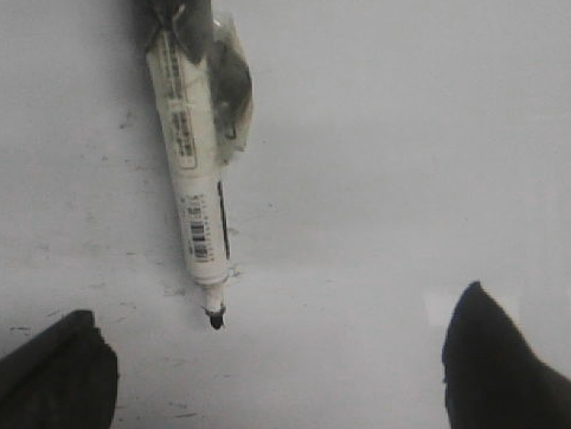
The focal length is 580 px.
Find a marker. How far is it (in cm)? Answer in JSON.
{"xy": [196, 56], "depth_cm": 15.6}
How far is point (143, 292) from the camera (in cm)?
21.9
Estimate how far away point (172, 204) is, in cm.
20.2
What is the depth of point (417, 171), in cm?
19.7
